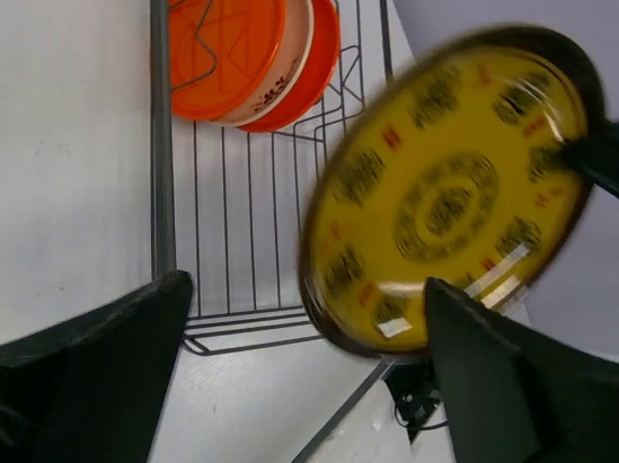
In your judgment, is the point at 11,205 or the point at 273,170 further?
the point at 273,170

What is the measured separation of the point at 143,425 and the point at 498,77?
0.157 metres

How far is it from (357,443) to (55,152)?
44.2 cm

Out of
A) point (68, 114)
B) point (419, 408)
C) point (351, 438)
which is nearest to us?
point (68, 114)

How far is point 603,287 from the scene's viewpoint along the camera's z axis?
68.5 cm

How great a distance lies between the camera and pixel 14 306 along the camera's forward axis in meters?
0.323

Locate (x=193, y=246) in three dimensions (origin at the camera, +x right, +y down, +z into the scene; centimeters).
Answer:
(-10.8, 1.4, 41.4)

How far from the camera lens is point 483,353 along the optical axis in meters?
0.092

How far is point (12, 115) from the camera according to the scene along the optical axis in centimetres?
33.6

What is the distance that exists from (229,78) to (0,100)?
0.172 meters

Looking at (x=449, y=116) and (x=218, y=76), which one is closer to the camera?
(x=449, y=116)

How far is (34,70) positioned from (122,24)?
9.1cm

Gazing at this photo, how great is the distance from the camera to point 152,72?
0.403 m

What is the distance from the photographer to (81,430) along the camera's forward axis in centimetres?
8.6

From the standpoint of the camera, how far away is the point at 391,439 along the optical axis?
1.822ft

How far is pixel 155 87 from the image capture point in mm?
399

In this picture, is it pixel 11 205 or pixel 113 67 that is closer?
pixel 11 205

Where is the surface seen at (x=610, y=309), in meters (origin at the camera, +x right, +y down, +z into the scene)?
(0.494, 0.128, 0.693)

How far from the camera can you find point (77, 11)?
1.224ft

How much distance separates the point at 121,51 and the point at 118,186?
0.403 feet

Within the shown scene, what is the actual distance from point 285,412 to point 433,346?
0.371 m

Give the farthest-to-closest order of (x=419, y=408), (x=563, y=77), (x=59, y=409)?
(x=419, y=408) → (x=563, y=77) → (x=59, y=409)

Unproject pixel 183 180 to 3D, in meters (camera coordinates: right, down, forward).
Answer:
(-0.118, -0.047, 0.414)
